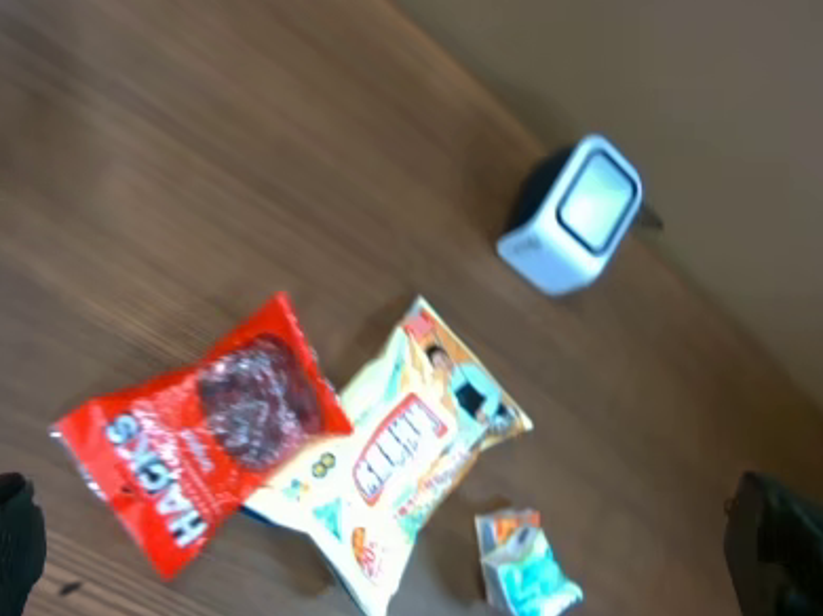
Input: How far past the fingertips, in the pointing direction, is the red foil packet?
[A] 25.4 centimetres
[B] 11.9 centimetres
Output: [A] 25.4 centimetres
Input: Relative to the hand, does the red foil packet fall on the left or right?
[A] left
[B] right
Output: [A] left
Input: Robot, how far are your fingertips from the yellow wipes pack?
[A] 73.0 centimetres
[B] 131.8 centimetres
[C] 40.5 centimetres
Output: [C] 40.5 centimetres
